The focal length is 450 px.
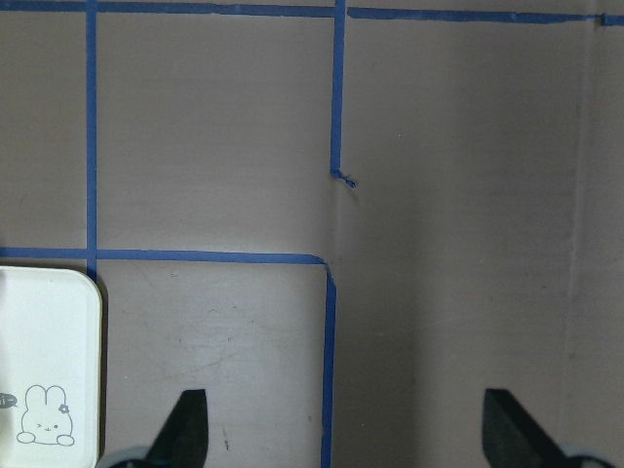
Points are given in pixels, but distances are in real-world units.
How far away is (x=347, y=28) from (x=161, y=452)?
0.417 metres

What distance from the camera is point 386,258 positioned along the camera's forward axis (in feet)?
1.476

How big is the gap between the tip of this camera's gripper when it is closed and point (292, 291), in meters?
0.294

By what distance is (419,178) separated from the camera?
44.4cm

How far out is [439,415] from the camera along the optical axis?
1.511 feet

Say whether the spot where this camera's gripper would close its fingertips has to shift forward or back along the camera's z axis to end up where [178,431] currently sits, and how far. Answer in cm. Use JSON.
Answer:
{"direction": "back", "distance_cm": 4.2}

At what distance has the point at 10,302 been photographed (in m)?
0.452

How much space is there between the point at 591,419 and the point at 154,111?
1.765ft

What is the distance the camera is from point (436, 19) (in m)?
0.434

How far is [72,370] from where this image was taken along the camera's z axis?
1.497 feet

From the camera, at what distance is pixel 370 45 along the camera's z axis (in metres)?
0.436

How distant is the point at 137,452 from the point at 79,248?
21.8 centimetres

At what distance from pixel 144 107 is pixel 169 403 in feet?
0.974

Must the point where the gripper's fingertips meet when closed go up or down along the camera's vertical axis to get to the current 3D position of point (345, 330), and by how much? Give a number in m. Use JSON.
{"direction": "down", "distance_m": 0.037}

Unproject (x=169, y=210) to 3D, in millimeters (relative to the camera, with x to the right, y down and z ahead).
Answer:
(-144, -26, 448)

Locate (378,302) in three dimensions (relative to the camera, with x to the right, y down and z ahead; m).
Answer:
(0.064, 0.067, 0.453)

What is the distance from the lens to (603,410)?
0.460m

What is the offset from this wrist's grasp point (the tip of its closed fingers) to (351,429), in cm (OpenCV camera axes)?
(2.5, 14.0, 30.2)

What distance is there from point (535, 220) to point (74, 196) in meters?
0.457

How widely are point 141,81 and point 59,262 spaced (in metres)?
0.198

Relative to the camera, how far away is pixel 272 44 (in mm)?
436

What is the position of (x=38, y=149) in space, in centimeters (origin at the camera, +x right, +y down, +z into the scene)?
(-27.2, -8.5, 44.4)
